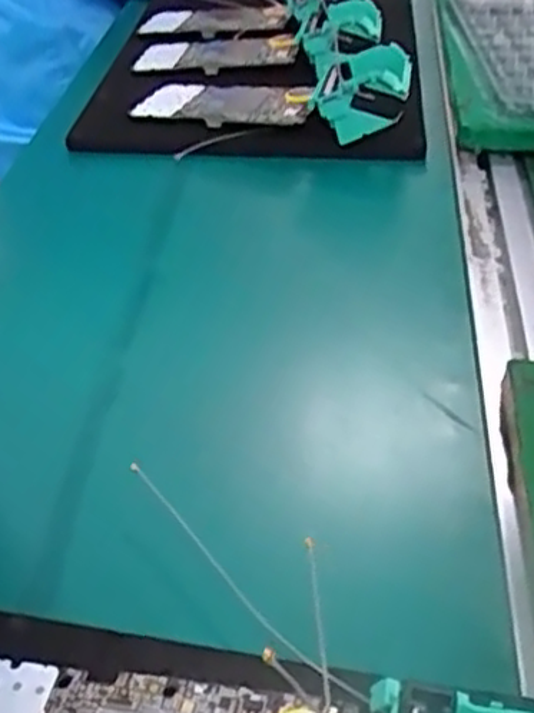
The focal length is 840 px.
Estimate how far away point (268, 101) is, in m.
0.577
